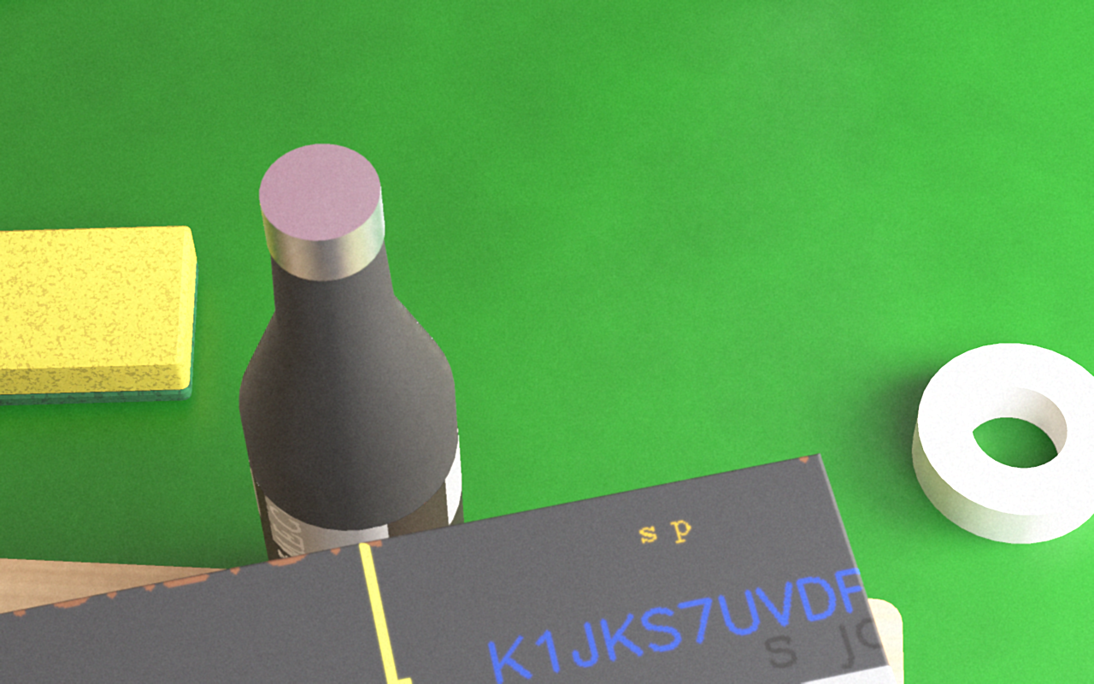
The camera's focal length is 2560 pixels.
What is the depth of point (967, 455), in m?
0.84
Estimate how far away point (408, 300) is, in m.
0.90
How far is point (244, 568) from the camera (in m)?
0.51
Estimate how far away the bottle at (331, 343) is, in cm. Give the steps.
Physical size: about 4.7 cm
Edges: (250, 360), (422, 326)
Apparent size = sqrt((422 - 250)^2 + (360 - 326)^2) = 175 px
Depth = focal length * physical size / apparent size = 2560 * 4.7 / 175 = 68.8 cm
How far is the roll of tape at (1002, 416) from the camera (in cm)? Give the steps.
Physical size: about 6.9 cm
Edges: (1002, 344), (1002, 541)
Apparent size = 541 - 344 = 197 px
Depth = focal length * physical size / apparent size = 2560 * 6.9 / 197 = 89.7 cm
